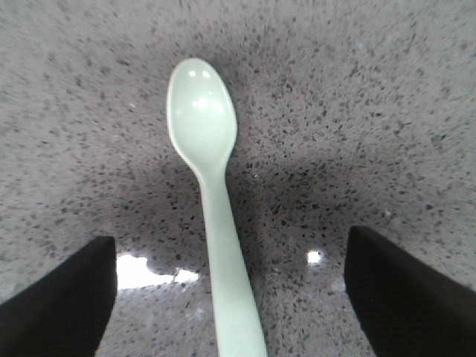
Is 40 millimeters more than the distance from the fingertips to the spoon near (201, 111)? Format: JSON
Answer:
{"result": false}
